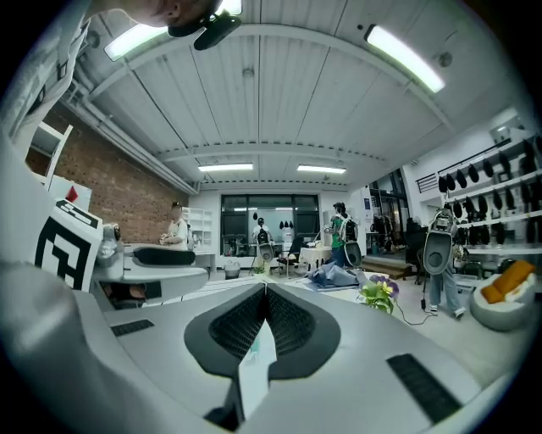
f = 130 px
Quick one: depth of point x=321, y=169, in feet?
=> ~8.6 feet.
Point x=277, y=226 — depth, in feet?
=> ~14.1 feet.
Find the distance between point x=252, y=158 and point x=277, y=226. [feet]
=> ~7.6 feet.
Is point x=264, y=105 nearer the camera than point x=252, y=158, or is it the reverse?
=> Point x=264, y=105.
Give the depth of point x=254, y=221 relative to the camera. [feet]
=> ~13.9 feet.
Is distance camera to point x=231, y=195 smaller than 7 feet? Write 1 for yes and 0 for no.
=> 0
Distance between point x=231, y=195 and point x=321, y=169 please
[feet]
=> ~9.7 feet.
